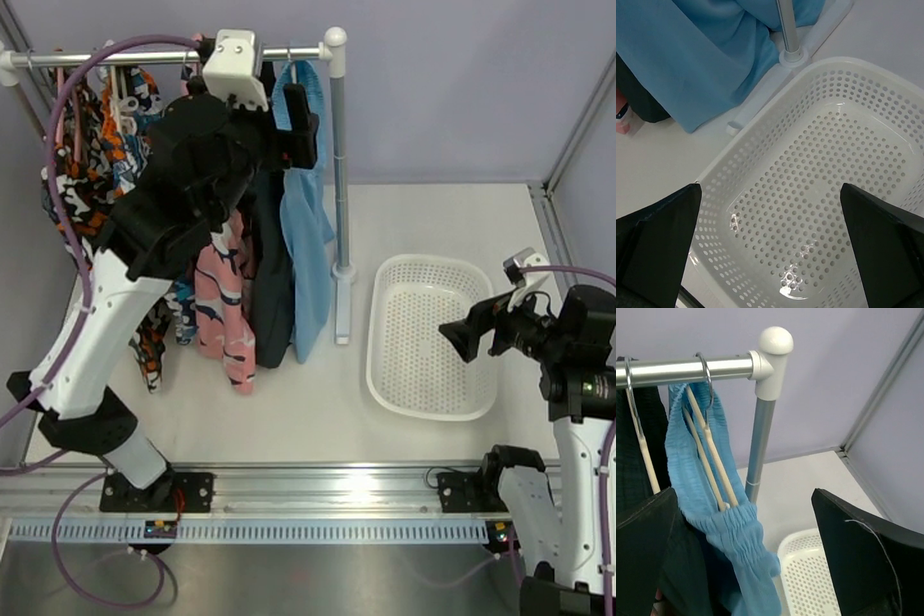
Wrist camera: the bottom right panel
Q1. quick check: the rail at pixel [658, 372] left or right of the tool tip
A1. left

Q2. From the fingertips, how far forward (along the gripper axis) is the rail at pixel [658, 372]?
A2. 3.6 inches

